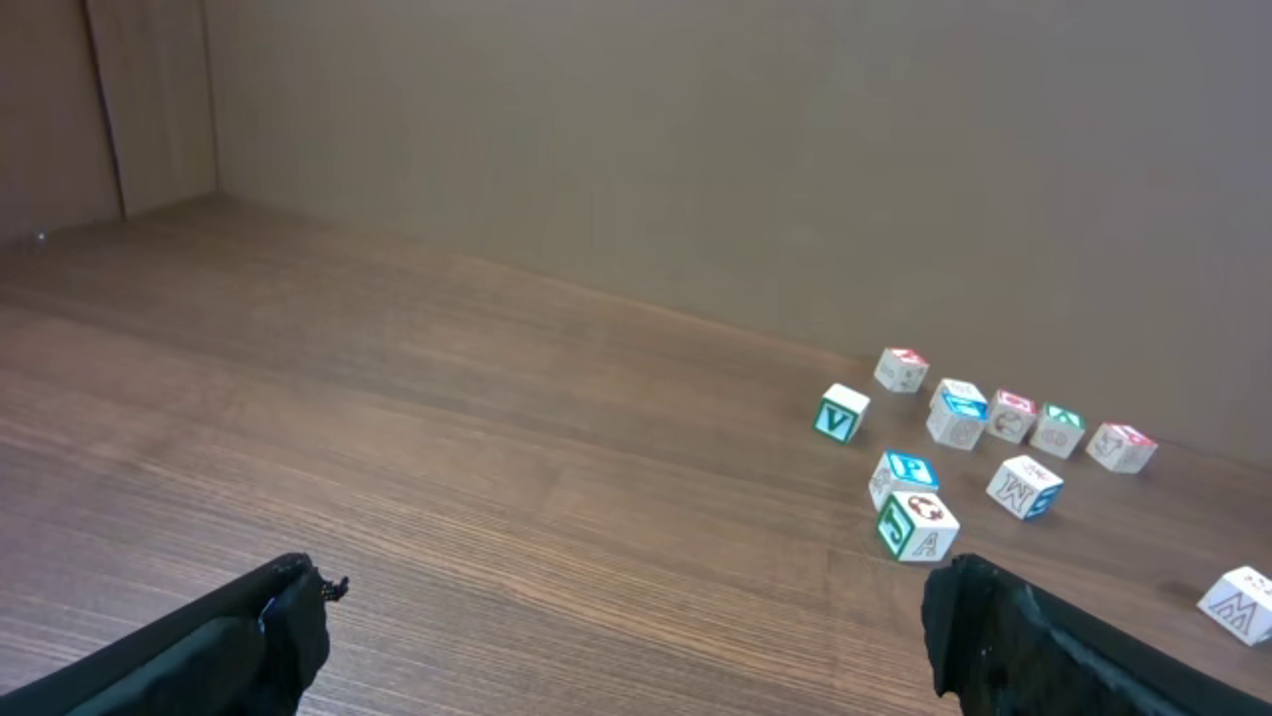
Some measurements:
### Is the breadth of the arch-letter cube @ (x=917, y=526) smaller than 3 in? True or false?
true

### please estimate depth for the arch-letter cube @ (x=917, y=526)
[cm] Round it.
The arch-letter cube @ (x=917, y=526) sits 37 cm from the camera.

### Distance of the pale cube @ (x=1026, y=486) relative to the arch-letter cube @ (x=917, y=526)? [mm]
The distance of the arch-letter cube @ (x=917, y=526) from the pale cube @ (x=1026, y=486) is about 128 mm.

